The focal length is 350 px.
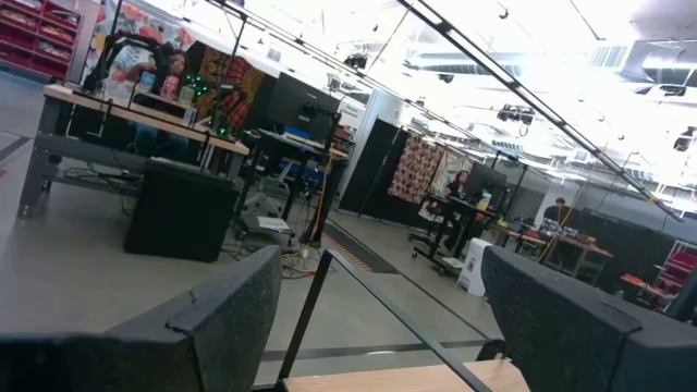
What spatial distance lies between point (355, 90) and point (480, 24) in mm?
1802

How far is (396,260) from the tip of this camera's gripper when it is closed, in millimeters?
3800

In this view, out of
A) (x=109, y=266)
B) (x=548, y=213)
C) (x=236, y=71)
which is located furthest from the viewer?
(x=548, y=213)

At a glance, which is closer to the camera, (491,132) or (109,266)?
(109,266)

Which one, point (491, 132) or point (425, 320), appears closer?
point (425, 320)

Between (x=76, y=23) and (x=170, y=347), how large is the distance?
4844mm

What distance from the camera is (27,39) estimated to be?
353.7 centimetres

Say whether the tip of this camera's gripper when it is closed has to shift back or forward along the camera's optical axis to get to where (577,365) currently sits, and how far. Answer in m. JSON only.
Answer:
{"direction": "back", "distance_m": 0.041}

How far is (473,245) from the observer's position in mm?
3937

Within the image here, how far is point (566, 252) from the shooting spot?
4294 mm

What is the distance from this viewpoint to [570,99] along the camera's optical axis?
164.12 inches

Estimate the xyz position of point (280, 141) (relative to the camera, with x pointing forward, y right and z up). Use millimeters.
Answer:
(2729, -551, 457)

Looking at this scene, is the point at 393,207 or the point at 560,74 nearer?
the point at 560,74

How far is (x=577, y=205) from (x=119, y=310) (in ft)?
15.752

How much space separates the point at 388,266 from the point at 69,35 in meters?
4.036

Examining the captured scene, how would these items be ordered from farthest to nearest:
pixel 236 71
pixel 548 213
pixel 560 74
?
pixel 548 213 → pixel 560 74 → pixel 236 71

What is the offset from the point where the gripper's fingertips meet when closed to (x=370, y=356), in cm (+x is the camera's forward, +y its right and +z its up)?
(182.8, 9.6, -84.4)

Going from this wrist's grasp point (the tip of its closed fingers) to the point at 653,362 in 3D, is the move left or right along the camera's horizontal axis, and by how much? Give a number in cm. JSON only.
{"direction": "right", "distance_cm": 3.6}

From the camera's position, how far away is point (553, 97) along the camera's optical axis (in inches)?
165.42

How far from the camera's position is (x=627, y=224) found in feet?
13.418

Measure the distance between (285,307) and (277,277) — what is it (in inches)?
89.33

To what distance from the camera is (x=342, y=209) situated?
497.2 cm

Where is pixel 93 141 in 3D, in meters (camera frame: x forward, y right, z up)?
(2.080, -1.541, 0.353)

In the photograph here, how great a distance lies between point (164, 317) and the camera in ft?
0.209

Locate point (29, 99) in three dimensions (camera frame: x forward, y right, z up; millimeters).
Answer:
(3966, -3657, 1143)

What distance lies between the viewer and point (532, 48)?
12.146ft

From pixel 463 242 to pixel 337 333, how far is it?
285.2 cm
